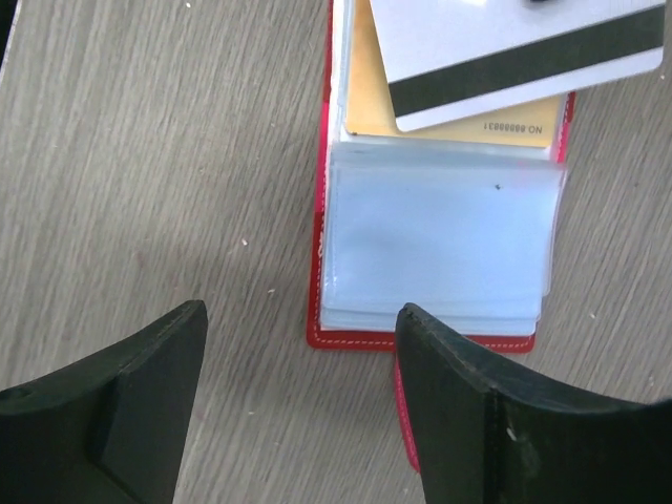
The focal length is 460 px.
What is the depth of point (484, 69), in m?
0.156
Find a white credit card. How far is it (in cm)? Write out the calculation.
Pixel: (480, 55)
Edge pixels: (384, 65), (657, 65)
Apparent size = 657 - 384 = 273 px
Actual size: about 8.7 cm
Distance from the camera = focal length * actual size / apparent size = 460 * 8.7 / 273 = 14.7 cm
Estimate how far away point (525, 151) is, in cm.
18.1
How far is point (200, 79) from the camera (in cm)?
17.6
